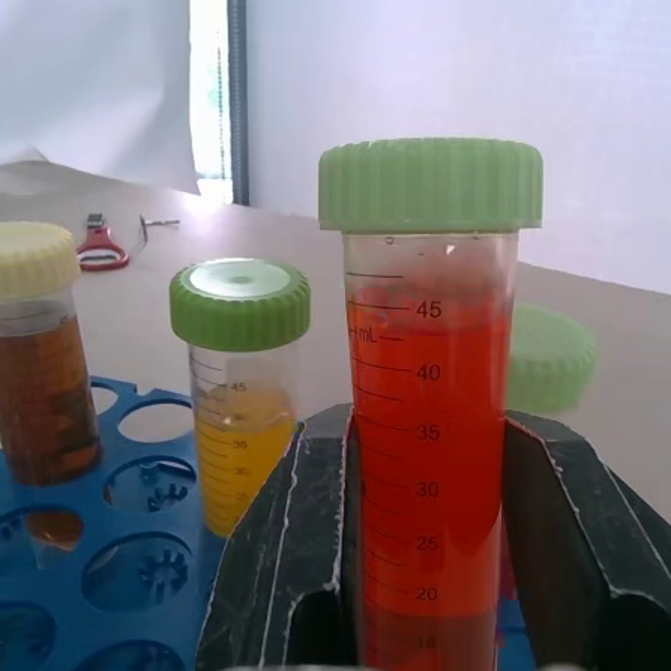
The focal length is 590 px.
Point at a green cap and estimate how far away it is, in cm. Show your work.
Pixel: (231, 303)
Edge pixels: (170, 304), (309, 304)
Apparent size = 309 - 170 = 139 px
Actual size: about 3.4 cm
Distance from the camera = focal length * actual size / apparent size = 590 * 3.4 / 139 = 14.4 cm
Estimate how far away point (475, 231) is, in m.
0.078
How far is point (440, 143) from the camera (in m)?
0.074
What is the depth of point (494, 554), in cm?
9.9
